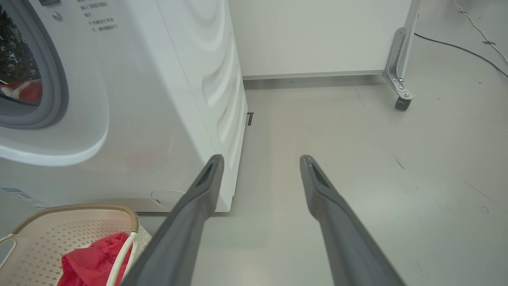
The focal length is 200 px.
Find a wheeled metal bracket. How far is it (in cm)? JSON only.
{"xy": [390, 74], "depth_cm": 72.9}
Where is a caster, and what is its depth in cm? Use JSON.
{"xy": [403, 103], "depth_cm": 65.3}
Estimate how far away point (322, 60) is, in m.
0.746
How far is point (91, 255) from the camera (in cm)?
35.1
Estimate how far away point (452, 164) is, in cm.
49.1
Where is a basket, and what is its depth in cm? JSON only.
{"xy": [64, 227], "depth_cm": 39.8}
